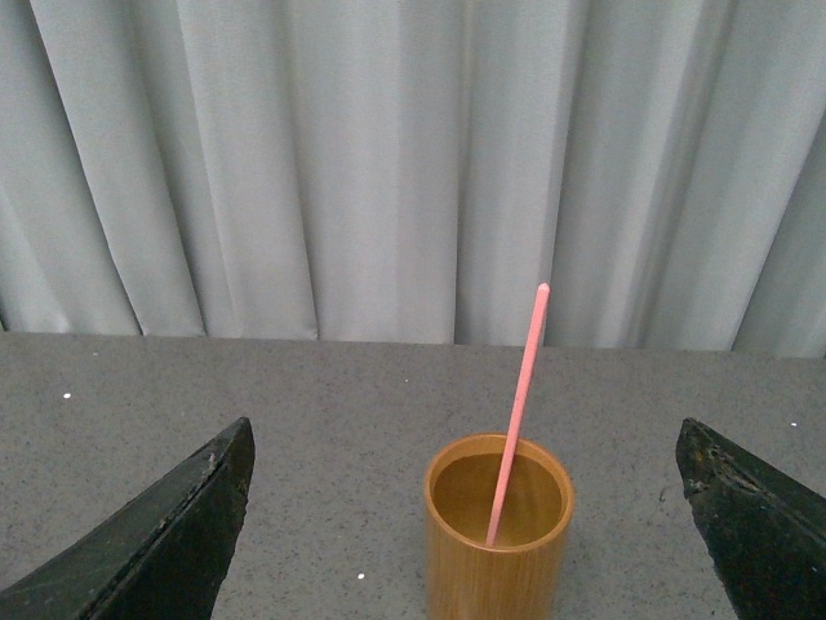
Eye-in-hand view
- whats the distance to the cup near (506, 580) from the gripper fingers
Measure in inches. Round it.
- 8 inches
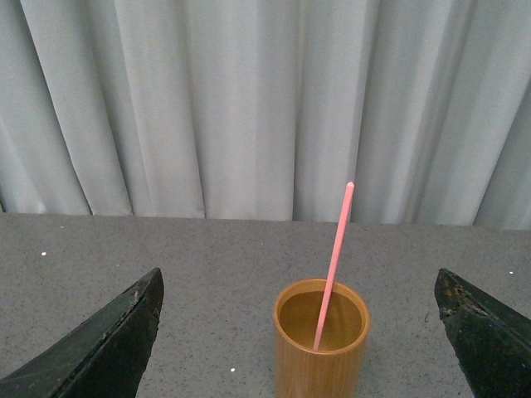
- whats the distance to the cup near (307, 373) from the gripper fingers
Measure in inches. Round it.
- 8 inches
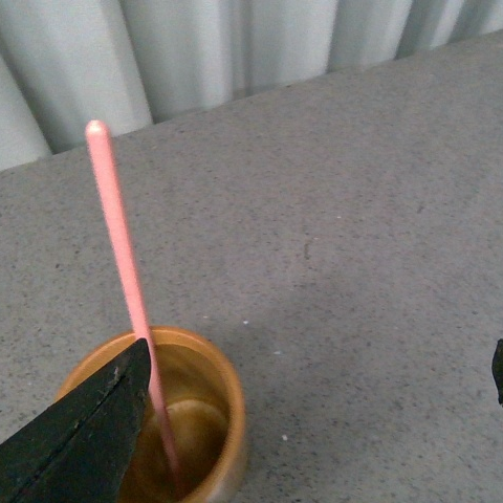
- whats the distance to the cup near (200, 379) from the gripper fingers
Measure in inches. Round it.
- 6 inches
